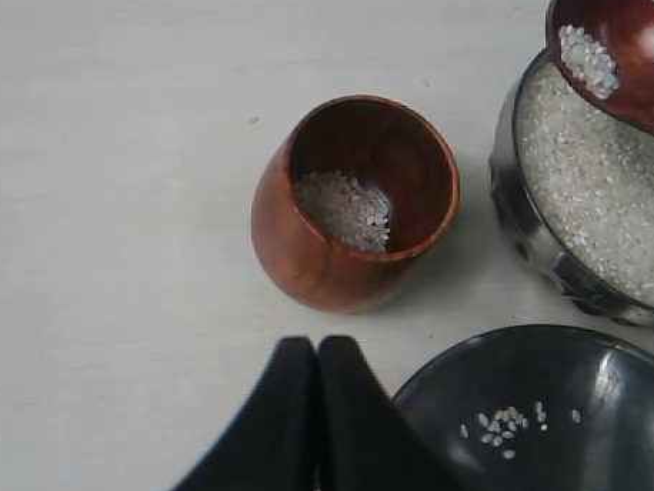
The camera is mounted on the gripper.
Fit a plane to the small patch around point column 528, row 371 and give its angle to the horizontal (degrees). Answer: 24
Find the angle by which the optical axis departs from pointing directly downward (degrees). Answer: 25
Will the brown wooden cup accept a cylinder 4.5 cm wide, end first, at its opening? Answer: yes
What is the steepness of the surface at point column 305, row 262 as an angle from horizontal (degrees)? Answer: 84
